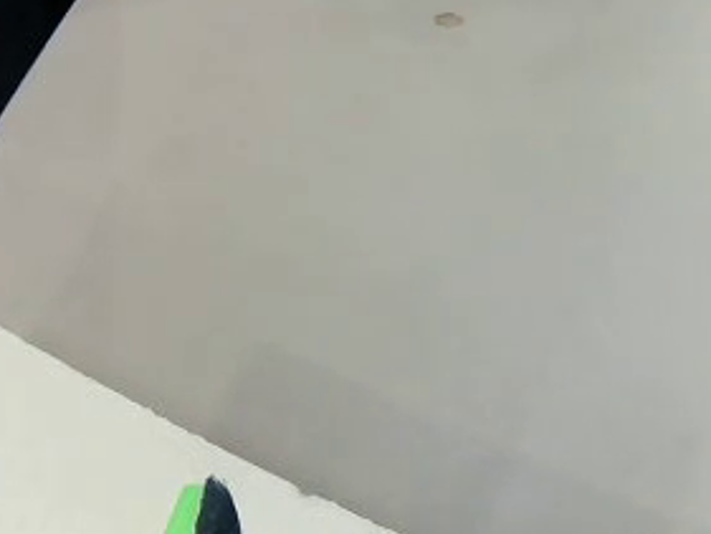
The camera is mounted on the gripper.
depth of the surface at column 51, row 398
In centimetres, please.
38.5 cm
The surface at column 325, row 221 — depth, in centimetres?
50.2 cm
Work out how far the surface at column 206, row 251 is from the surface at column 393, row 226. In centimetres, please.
10.6 cm
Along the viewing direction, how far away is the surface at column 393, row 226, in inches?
19.5 in
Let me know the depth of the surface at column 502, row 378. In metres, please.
0.460 m
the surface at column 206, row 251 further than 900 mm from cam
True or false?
false
